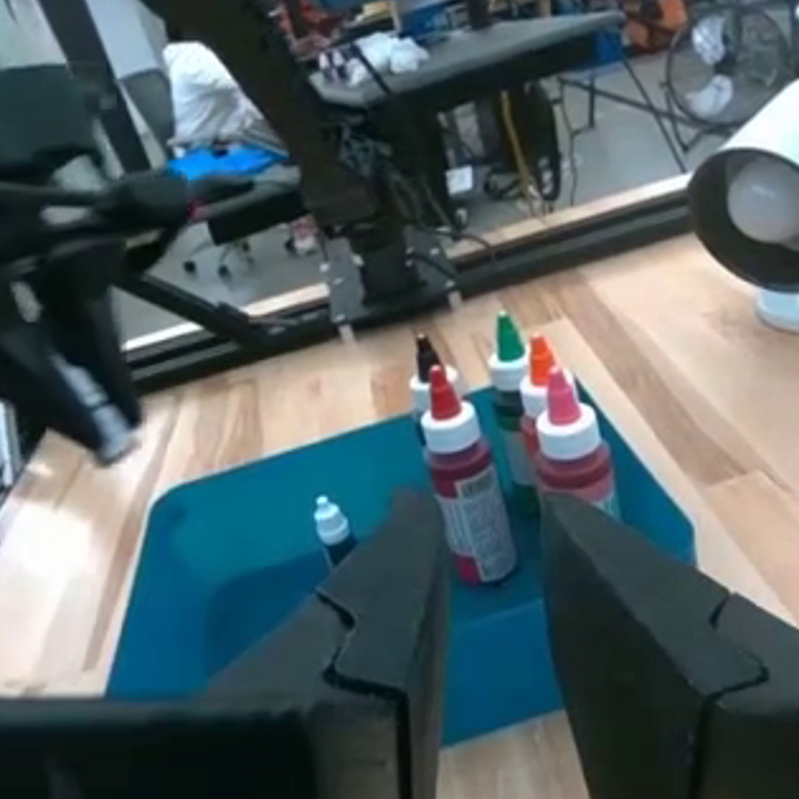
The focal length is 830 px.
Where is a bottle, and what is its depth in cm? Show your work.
Pixel: (480, 546)
Opposite edges: (434, 482), (496, 466)
Span in the image = √((496 - 434)² + (482 - 466)²) = 64 px
Real span ≈ 3.1 cm
Distance = focal length × real span / span in the image = 830 × 3.1 / 64 = 40.2 cm
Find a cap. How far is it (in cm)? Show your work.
Pixel: (452, 435)
Opposite edges: (436, 369), (456, 450)
Span in the image = √((456 - 436)² + (450 - 369)²) = 83 px
Real span ≈ 4.1 cm
Distance = focal length × real span / span in the image = 830 × 4.1 / 83 = 41.0 cm
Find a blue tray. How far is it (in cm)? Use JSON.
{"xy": [234, 564], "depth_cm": 49.9}
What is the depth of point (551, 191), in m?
2.220
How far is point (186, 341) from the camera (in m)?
0.854
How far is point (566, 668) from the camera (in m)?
0.093
